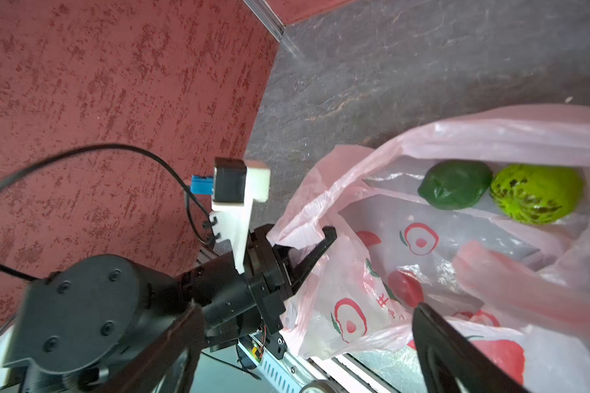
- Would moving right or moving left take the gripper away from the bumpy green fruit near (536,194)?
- left
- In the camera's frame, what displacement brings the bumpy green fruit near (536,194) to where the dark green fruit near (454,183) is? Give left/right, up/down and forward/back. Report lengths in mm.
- 47 mm to the left, then 12 mm up, then 59 mm forward
